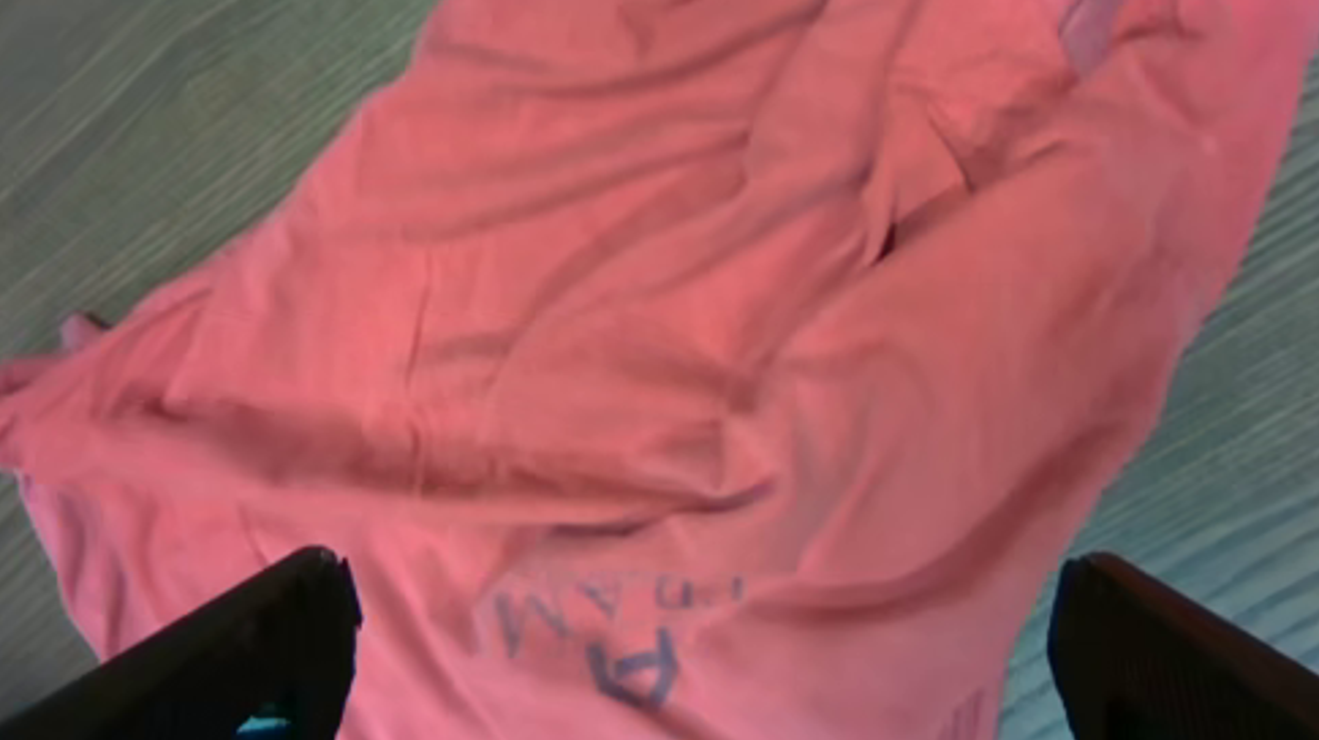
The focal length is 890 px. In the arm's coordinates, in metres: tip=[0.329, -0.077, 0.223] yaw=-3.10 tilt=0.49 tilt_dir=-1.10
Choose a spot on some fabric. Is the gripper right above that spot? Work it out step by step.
Fabric: pixel (683, 344)
Where the gripper would land: (839, 388)
Error right in the picture ~ -0.060 m
Error up in the picture ~ 0.012 m
Picture right, in the arm's axes = (cos(yaw), sin(yaw)) = (cos(-3.10), sin(-3.10)) = (-0.999, -0.042)
Picture up, in the arm's axes = (-sin(yaw), cos(yaw)) = (0.042, -0.999)
Move = error right * picture right + error up * picture up = -0.060 * (-0.999, -0.042) + 0.012 * (0.042, -0.999) = (0.060, -0.009) m
New position = tip + move = (0.329, -0.077) + (0.060, -0.009) = (0.389, -0.086) m
Distance to move = sqrt(0.060**2 + (-0.009)**2) = 0.061 m
Lined up (within 0.02 m)? 0.061 >= 0.02, so no
